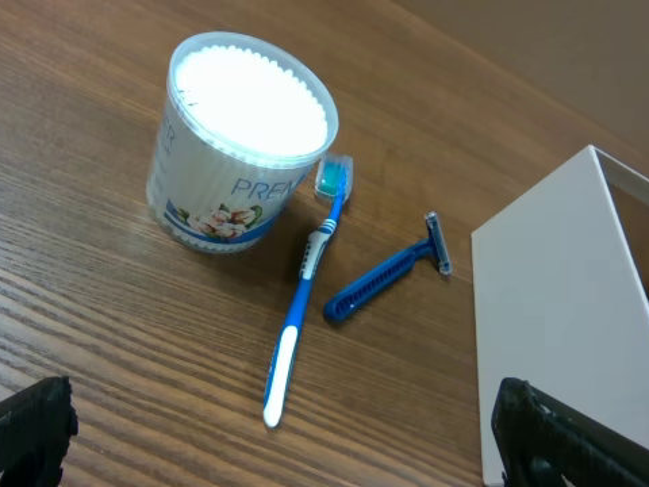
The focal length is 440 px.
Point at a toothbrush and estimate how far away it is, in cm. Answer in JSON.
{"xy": [334, 169], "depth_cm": 30.5}
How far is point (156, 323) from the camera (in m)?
0.207
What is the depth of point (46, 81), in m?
0.257
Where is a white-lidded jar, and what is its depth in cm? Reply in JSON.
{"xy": [250, 121], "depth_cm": 19.2}
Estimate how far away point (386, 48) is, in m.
0.459
